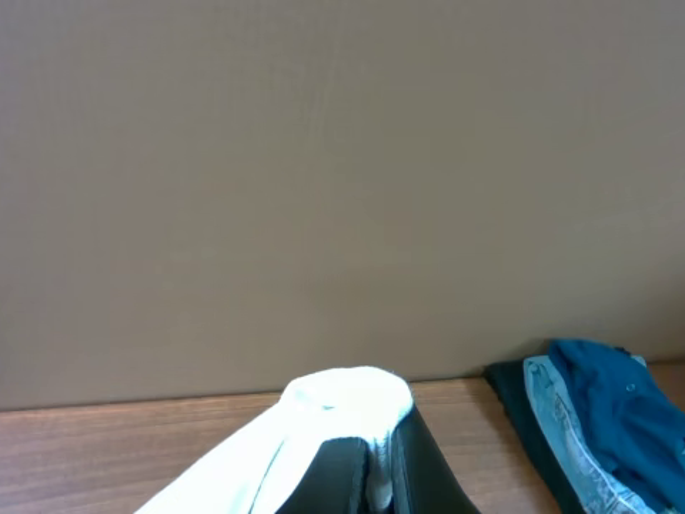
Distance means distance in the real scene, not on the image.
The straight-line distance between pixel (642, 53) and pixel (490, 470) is 500 millimetres.
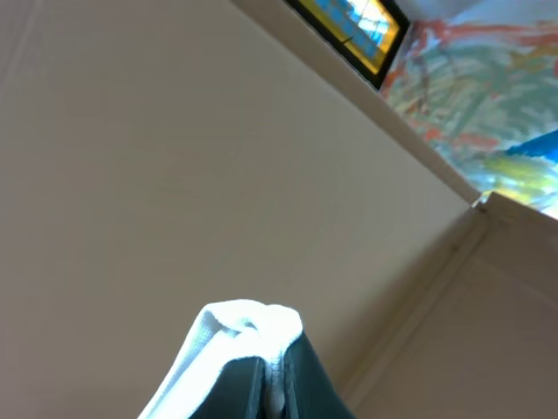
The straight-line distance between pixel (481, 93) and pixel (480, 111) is 112 millimetres.
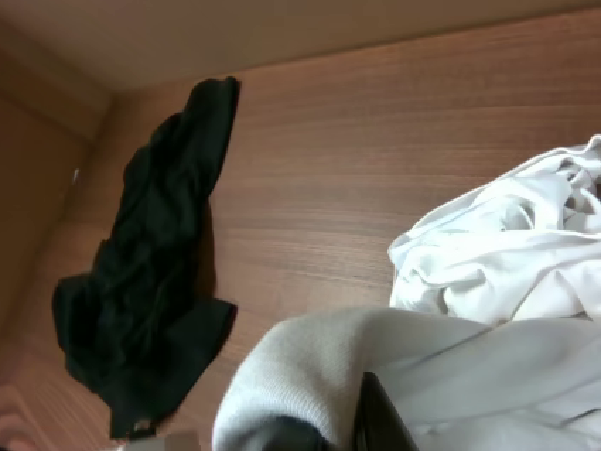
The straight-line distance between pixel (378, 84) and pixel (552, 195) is 273 millimetres.
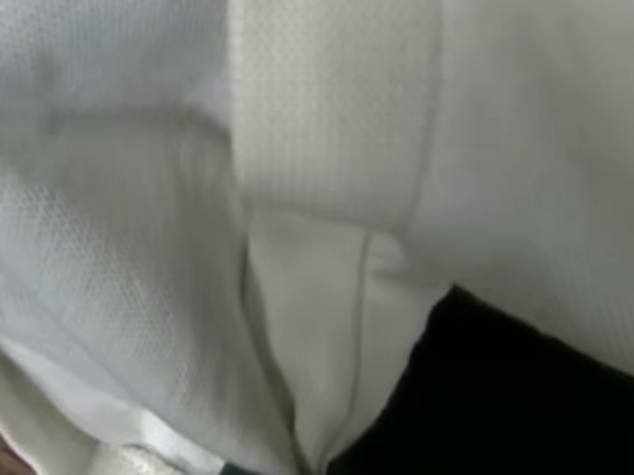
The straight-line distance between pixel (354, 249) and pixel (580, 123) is 36 millimetres.
